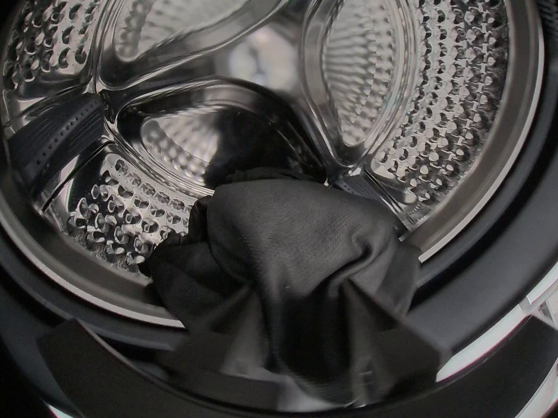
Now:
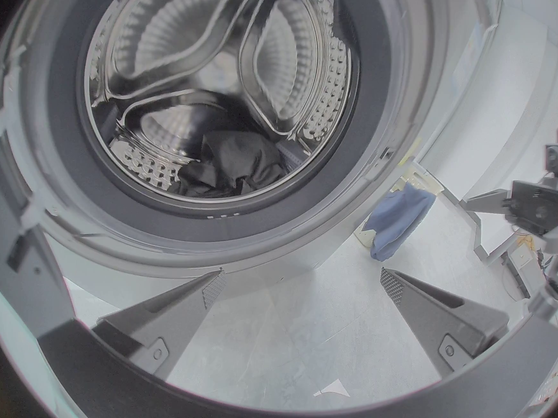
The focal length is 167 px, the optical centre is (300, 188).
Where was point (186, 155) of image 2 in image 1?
[204, 184]
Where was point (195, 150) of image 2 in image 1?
[217, 176]
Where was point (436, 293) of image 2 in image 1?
on the gripper
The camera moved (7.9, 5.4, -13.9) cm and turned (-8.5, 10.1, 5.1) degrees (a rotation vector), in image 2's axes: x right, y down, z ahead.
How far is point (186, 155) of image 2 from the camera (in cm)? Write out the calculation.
Match in image 1: (204, 184)
Lens distortion: too large to triangulate
Depth by eye ≈ 33.5 cm
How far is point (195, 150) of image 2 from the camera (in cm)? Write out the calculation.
Match in image 1: (217, 176)
Lens distortion: too large to triangulate
Depth by eye ≈ 34.0 cm
